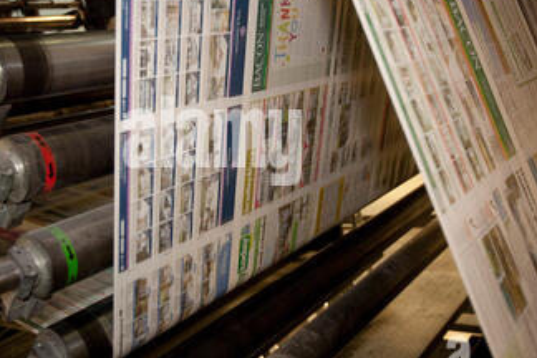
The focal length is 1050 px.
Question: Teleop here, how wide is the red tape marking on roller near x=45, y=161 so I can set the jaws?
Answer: 0.02 metres

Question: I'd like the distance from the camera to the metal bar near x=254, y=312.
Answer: 2.34 metres

